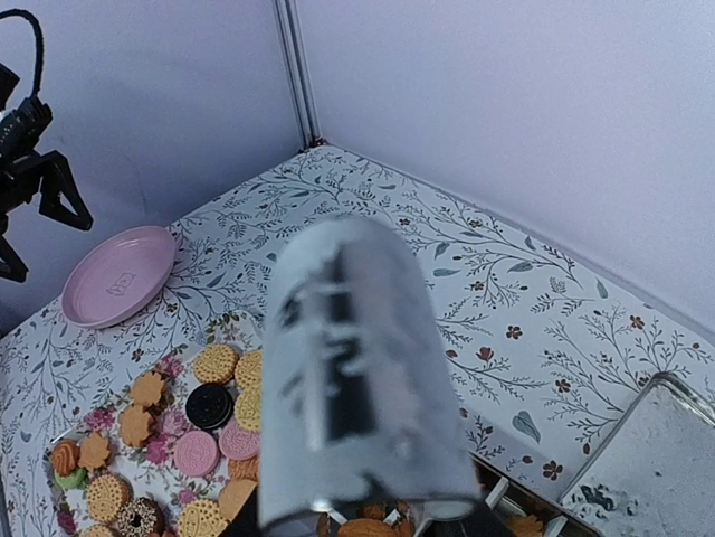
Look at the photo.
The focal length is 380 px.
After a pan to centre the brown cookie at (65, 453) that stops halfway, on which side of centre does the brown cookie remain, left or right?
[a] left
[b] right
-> [a]
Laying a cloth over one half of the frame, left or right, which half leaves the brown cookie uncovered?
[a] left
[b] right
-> [b]
